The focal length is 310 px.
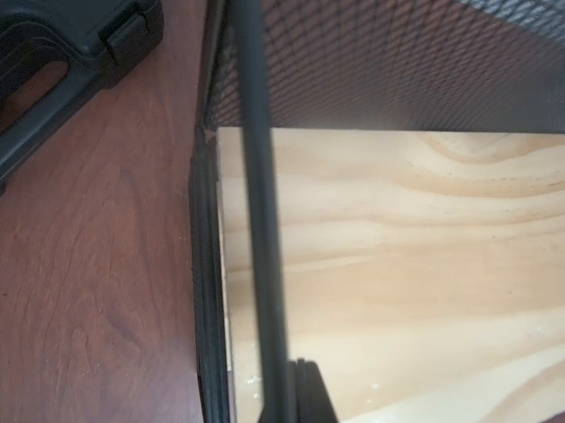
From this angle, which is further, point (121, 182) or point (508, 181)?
point (121, 182)

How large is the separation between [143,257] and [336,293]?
194 millimetres

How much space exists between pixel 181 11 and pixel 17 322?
0.27 m

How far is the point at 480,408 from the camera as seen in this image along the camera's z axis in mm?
158

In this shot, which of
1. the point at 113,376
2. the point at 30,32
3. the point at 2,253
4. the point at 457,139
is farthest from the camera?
the point at 113,376

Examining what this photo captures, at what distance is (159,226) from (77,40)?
14.0cm

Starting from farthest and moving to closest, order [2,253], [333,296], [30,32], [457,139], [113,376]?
1. [113,376]
2. [2,253]
3. [30,32]
4. [457,139]
5. [333,296]

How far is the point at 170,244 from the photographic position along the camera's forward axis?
0.911 feet

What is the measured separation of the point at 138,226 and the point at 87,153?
69 millimetres

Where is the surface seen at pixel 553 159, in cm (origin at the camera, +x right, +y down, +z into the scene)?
(16.4, -3.0, 17.5)

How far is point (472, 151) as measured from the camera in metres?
0.16

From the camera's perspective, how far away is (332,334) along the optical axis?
13.7 cm

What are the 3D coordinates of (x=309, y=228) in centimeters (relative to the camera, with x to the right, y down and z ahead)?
(1.2, 0.7, 13.8)

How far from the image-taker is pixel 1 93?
22.8 centimetres

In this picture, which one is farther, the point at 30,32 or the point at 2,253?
the point at 2,253

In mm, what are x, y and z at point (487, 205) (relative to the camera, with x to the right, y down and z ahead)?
(113, -3, 163)

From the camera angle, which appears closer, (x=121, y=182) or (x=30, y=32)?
(x=30, y=32)

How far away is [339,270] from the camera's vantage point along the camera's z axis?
14.0 cm

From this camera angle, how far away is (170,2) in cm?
27.6

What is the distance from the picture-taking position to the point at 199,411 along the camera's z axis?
28.6 cm

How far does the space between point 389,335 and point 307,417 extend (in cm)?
8.6

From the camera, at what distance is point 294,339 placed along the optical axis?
13.4 cm

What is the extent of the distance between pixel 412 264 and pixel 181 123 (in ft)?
0.73
